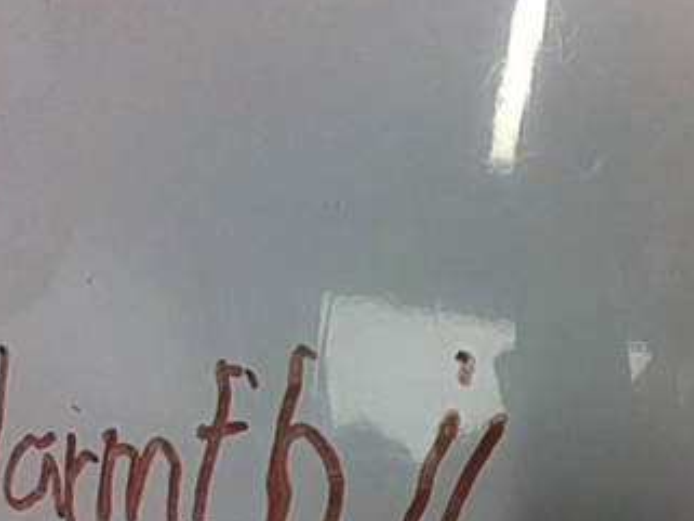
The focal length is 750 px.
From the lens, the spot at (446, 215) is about 144 mm away.
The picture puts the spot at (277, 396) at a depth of 153 mm.
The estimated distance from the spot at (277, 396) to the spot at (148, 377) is 32 mm.
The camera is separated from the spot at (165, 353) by 161 mm.
